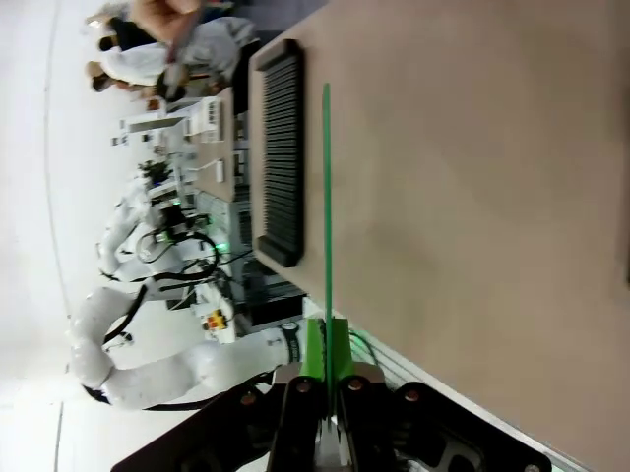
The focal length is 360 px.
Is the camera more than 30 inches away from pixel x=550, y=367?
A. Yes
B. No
B. No

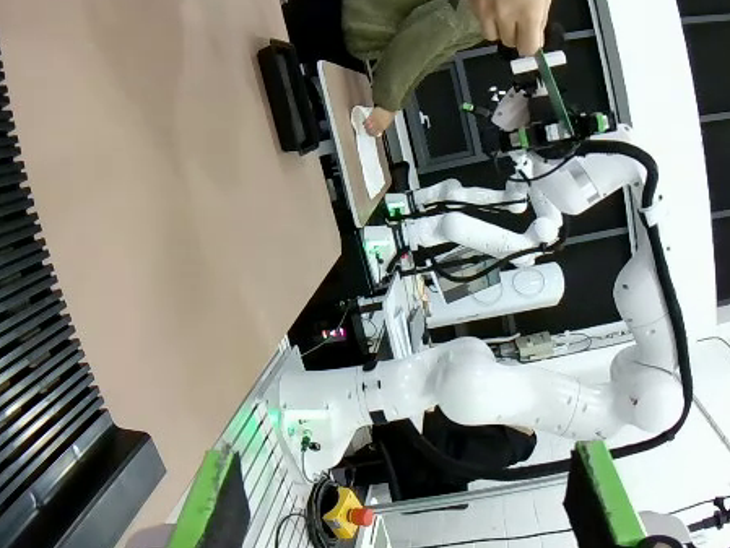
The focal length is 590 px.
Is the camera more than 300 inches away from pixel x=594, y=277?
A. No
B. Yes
A. No

